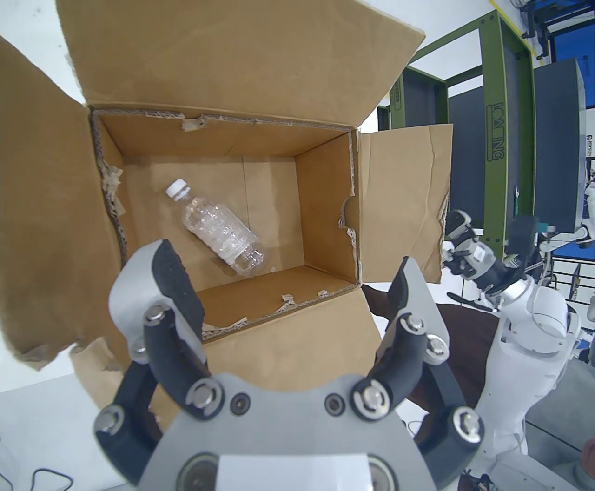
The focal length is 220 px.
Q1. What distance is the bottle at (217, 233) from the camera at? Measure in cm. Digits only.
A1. 36.4

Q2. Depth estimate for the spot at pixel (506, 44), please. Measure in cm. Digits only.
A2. 61.8

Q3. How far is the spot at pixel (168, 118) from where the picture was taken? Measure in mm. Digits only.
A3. 205

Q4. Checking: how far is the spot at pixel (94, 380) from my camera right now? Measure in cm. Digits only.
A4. 11.9

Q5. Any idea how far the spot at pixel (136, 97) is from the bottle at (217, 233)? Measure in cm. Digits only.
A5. 21.3

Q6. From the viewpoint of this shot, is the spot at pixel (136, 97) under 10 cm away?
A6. no

